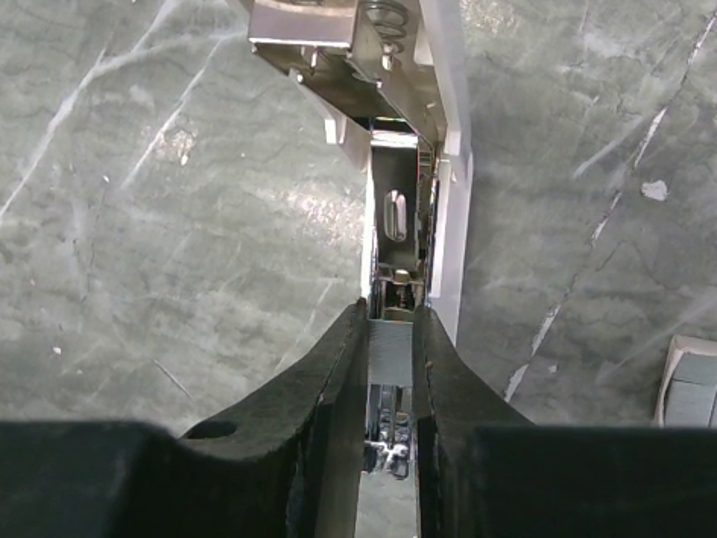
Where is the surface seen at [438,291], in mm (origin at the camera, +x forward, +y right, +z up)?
(154, 21, -6)

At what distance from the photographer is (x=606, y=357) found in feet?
0.578

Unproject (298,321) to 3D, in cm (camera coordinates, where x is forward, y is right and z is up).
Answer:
(19.9, -1.9, -1.7)

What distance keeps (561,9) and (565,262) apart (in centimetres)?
7.0

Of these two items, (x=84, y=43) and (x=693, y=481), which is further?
(x=84, y=43)

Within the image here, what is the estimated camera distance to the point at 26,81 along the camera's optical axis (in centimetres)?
20.1

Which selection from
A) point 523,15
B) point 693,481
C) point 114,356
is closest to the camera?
point 693,481

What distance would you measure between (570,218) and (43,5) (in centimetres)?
17.6

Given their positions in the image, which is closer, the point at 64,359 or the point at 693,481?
the point at 693,481

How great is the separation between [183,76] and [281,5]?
0.397 ft

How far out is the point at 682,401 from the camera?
6.57 inches

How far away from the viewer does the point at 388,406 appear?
0.153 metres

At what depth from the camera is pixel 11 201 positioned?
8.46 inches

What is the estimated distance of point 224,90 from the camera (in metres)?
0.185

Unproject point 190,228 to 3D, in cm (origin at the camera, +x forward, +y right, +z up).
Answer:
(20.0, -5.4, 1.3)

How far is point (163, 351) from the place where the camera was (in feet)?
0.707

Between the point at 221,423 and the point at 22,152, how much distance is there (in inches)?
6.68

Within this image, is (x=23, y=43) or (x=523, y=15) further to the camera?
(x=23, y=43)

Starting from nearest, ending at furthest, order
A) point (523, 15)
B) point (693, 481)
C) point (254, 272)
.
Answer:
point (693, 481)
point (523, 15)
point (254, 272)

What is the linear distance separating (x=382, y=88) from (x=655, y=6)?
0.100 metres

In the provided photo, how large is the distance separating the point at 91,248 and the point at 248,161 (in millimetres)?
66

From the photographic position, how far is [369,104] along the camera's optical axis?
10.5cm

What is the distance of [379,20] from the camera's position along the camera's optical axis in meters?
0.082
